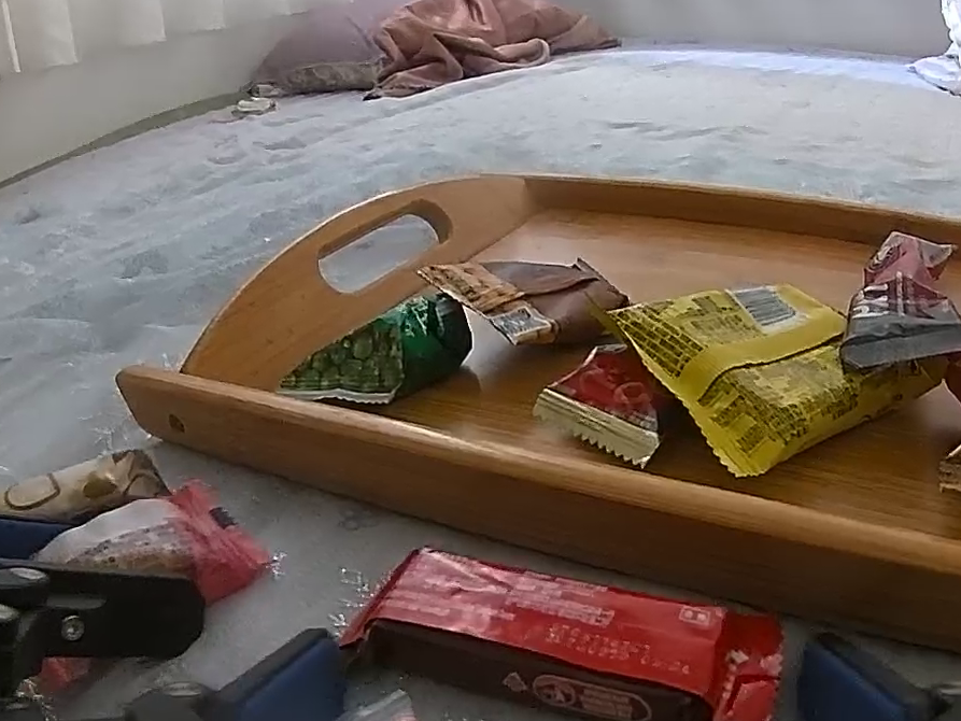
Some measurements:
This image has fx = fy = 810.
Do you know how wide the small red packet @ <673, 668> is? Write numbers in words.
Twenty-six millimetres

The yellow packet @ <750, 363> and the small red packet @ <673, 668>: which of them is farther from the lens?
The yellow packet

